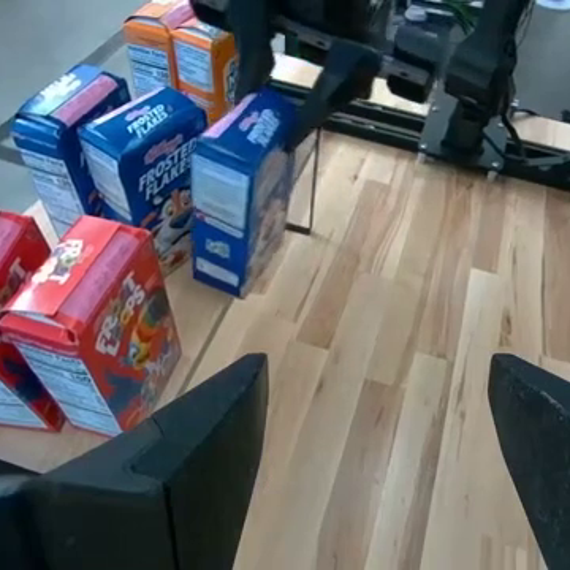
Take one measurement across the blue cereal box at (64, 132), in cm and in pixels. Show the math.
True size ~ 10.3 cm
Endpoints: (45, 208), (82, 66)
Size in pixels = sqrt((82 - 45)**2 + (208 - 66)**2) = 147 px
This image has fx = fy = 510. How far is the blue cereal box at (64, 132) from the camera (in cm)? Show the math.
Distance = focal length * true size / size in pixels = 510 * 10.3 / 147 = 35.7 cm
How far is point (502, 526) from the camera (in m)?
0.452
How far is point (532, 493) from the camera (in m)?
0.088
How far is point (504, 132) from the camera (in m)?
0.769
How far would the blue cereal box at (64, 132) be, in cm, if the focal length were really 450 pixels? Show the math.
Distance = focal length * true size / size in pixels = 450 * 10.3 / 147 = 31.5 cm
